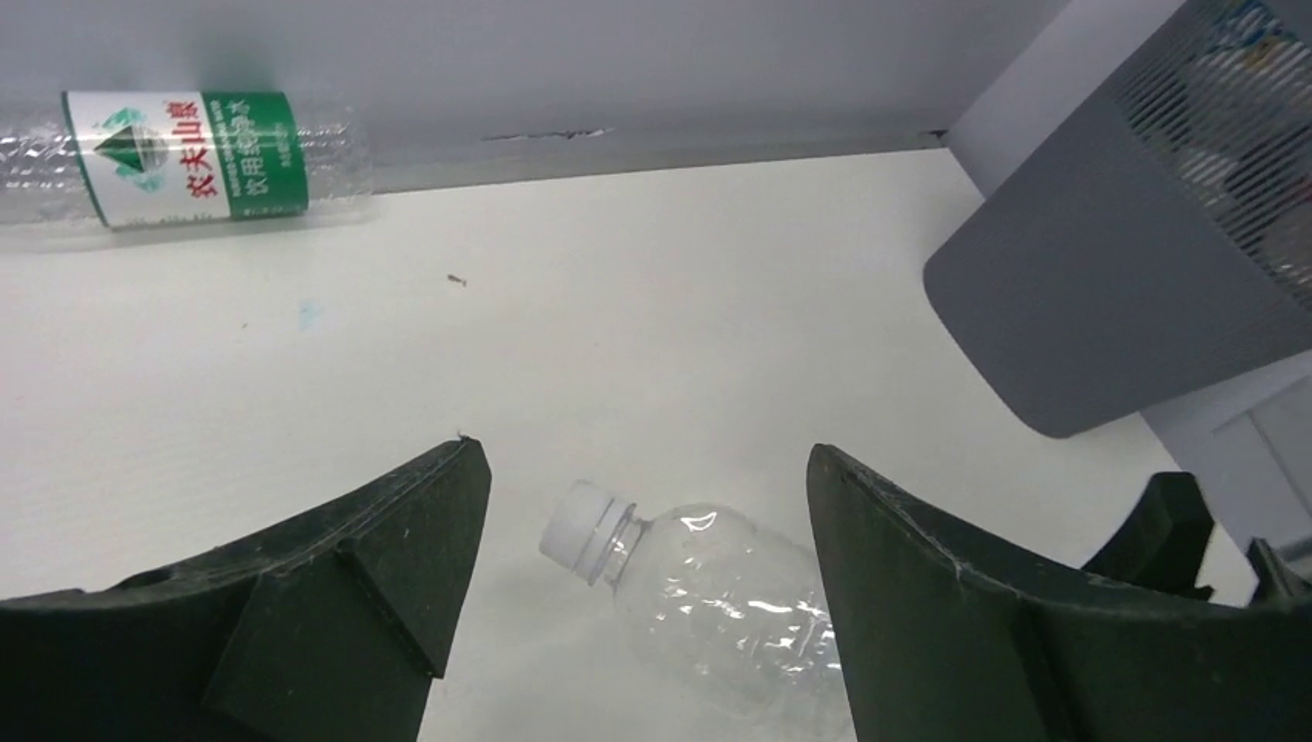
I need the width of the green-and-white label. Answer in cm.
Roughly 6.2 cm.

